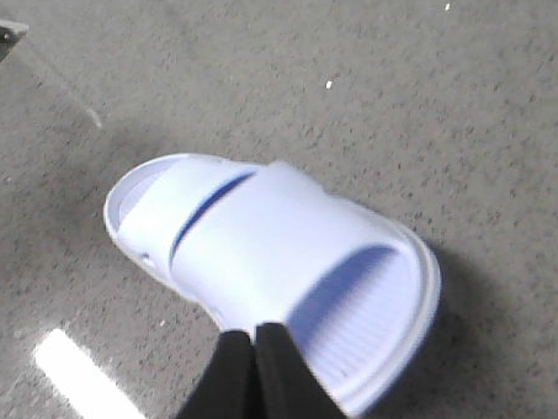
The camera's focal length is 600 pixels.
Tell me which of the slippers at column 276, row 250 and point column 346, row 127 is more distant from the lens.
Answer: point column 346, row 127
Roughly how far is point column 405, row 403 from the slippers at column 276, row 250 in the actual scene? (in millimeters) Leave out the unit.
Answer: 105
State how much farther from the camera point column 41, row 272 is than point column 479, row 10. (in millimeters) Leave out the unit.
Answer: 70
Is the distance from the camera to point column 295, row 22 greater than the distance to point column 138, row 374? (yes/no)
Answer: yes
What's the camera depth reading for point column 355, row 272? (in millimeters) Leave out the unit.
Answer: 273
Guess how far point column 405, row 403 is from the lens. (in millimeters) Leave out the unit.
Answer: 307
